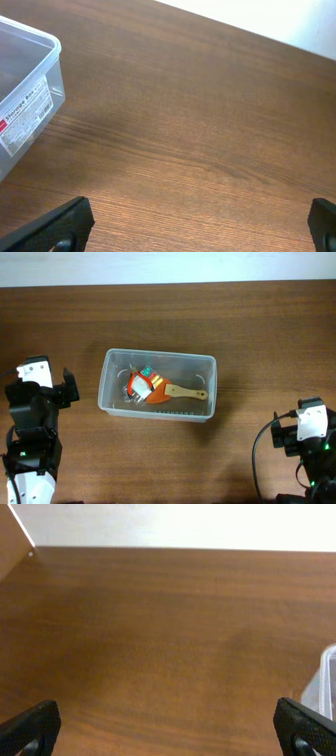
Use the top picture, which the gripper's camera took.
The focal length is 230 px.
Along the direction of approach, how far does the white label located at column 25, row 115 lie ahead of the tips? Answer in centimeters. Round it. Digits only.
15
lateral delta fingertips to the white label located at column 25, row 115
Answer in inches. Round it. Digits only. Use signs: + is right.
-7
